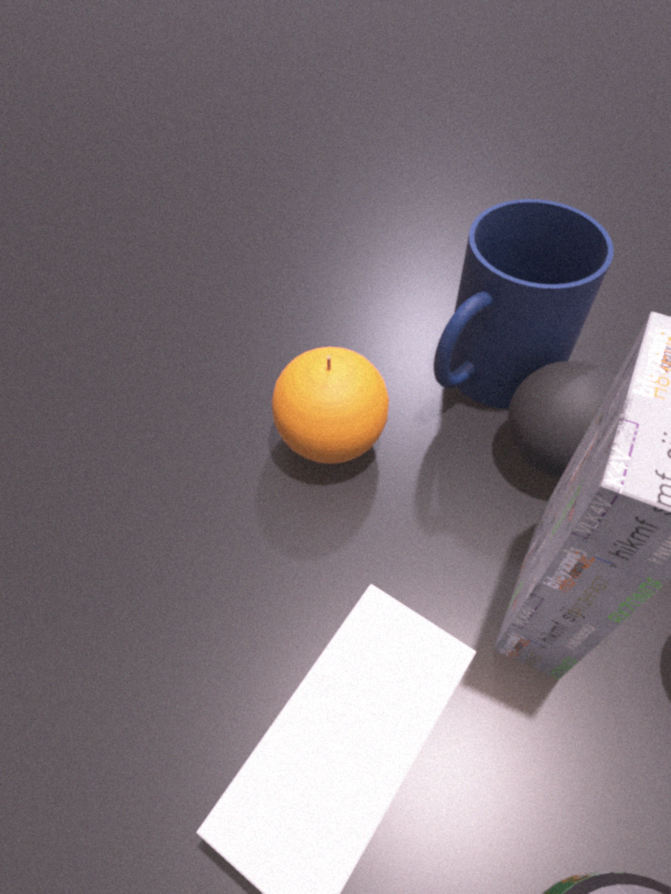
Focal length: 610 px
* **the mug located at column 517, row 308 depth (from camera):** 14 in
* **closer one (the spot at pixel column 214, row 797, the box located at column 601, row 521):** The box located at column 601, row 521
* **nearer to lens (the ball located at column 556, row 412 / the spot at pixel column 379, row 725):** The spot at pixel column 379, row 725
* **the spot at pixel column 506, row 168 depth from viewpoint:** 23 in
